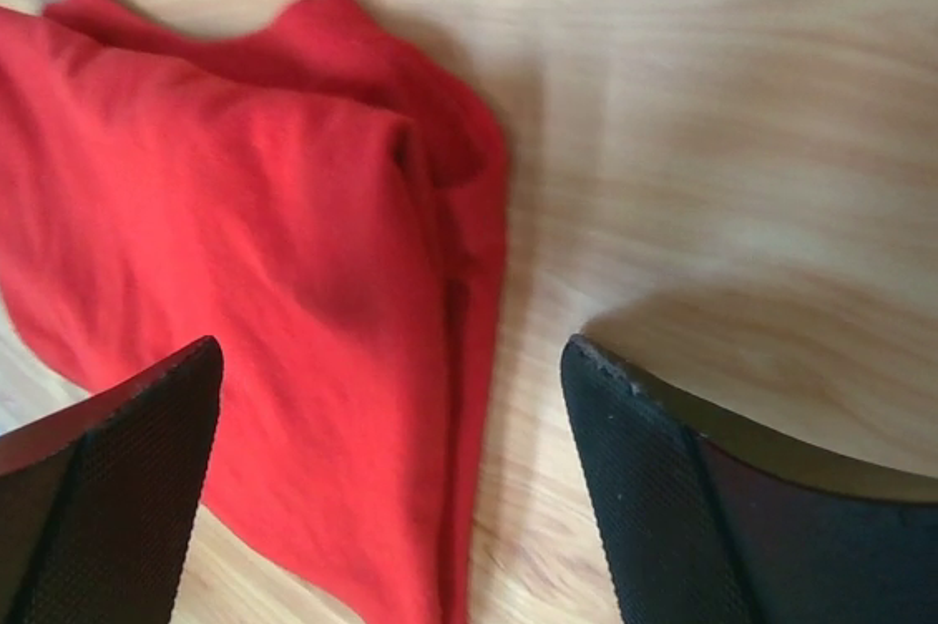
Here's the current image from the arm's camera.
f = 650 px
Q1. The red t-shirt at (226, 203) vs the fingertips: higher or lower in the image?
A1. higher

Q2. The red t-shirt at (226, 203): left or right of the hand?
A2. left

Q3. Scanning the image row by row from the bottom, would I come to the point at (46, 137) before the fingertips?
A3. no

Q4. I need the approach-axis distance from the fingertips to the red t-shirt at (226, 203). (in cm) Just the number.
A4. 3.8

